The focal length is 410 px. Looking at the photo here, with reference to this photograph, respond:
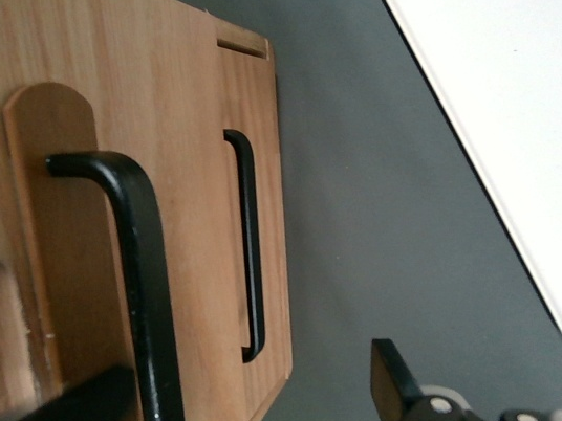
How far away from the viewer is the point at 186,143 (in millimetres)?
196

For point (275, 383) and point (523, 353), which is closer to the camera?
point (523, 353)

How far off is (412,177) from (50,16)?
0.954 feet

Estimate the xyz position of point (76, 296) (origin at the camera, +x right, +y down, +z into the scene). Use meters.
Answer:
(-0.067, 0.028, 0.130)

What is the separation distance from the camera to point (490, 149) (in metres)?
0.318

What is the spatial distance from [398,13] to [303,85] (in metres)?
0.098

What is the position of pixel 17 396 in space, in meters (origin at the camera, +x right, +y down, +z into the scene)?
(-0.080, 0.056, 0.120)

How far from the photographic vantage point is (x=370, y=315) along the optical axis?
1.295 ft

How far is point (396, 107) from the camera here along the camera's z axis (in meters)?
0.342

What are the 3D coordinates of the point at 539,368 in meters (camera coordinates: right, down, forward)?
(0.218, 0.133, 0.342)

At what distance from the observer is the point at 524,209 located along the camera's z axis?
31.8cm

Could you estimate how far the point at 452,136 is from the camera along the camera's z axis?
33.0cm

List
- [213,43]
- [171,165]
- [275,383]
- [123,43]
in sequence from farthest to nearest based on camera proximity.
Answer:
[275,383] → [213,43] → [171,165] → [123,43]

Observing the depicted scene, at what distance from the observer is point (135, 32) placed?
169 millimetres

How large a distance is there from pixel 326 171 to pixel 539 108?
174 millimetres

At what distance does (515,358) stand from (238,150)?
0.296 meters

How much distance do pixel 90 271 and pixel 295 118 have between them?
0.919ft

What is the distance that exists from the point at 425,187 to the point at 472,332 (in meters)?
0.136

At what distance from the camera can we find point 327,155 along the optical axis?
14.81 inches

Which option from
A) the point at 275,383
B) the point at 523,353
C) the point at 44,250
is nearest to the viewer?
the point at 44,250

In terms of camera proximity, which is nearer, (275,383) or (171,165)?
(171,165)

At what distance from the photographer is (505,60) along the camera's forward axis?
0.992 ft
